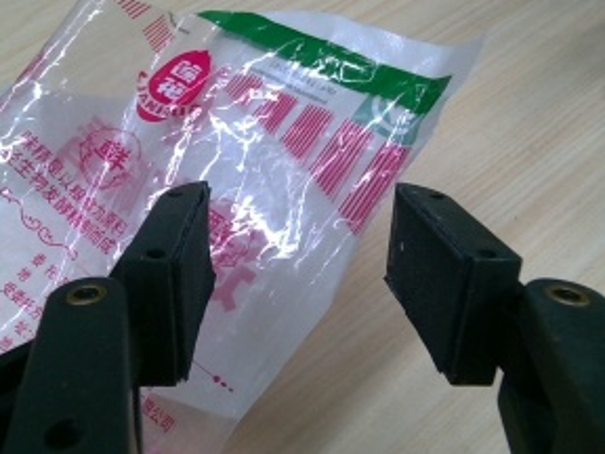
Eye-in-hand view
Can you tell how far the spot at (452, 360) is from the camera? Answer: 3.3 inches.
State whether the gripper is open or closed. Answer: The gripper is open.
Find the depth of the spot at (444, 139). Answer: 7.4 inches.
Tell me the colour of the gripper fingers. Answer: black
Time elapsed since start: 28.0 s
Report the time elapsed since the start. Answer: 28.0 s
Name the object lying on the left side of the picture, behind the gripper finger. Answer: a printed plastic bag
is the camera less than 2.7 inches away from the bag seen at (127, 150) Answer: No.
